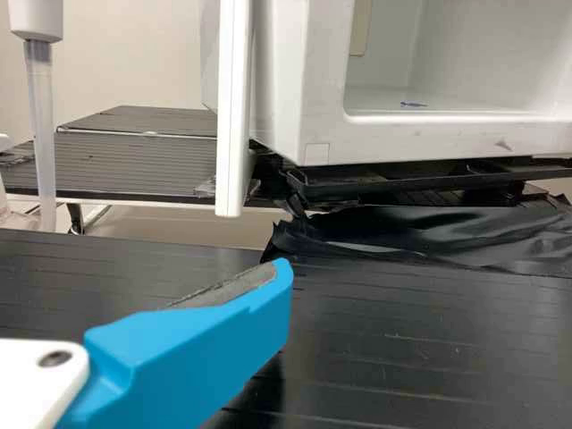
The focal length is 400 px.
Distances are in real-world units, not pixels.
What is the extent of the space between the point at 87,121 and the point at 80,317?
0.531m

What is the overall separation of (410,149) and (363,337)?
14.0 cm

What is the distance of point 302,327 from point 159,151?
35.1 centimetres

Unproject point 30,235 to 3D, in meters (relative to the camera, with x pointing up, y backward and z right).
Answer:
(-0.014, -0.267, -0.168)

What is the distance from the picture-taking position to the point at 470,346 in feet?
0.623

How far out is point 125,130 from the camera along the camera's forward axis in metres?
0.583

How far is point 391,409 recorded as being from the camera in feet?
0.508

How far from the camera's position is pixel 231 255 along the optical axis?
25.3 centimetres

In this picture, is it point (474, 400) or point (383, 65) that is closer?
point (474, 400)

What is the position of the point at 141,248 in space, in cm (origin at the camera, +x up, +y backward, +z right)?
(-2.2, -25.6, -9.1)

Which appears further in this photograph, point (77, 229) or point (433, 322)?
point (77, 229)

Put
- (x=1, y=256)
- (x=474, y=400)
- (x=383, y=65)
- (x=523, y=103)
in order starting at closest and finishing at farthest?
(x=474, y=400)
(x=1, y=256)
(x=523, y=103)
(x=383, y=65)

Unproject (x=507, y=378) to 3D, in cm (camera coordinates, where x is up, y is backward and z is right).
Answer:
(-7.0, -17.2, 9.4)

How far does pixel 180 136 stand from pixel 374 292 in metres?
0.415

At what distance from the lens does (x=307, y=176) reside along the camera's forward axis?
0.933 ft

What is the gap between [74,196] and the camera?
340mm

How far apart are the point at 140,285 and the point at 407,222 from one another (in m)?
0.197

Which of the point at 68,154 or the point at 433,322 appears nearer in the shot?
the point at 433,322

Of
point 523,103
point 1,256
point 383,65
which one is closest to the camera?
point 1,256

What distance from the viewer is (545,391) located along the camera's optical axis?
0.166m

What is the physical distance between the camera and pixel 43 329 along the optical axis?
184 millimetres

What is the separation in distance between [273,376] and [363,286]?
8.7 centimetres

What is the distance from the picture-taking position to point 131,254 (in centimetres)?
24.9
